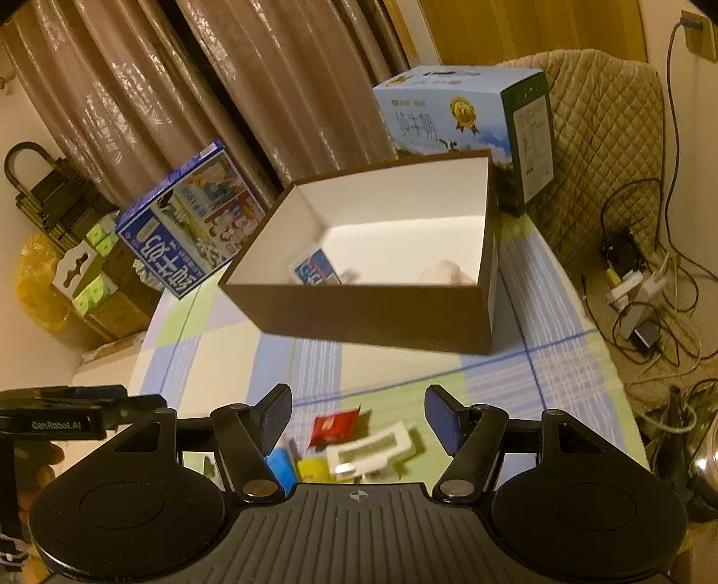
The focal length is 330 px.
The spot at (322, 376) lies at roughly 42.5 centimetres from the camera.
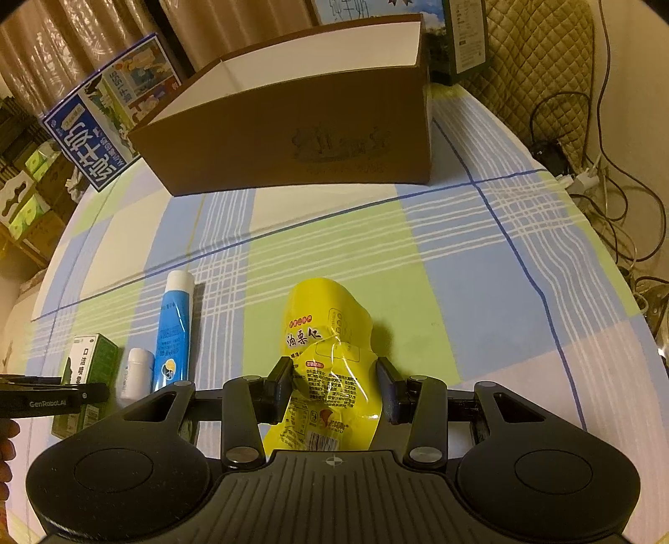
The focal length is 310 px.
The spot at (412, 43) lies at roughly 32.7 centimetres from the camera.
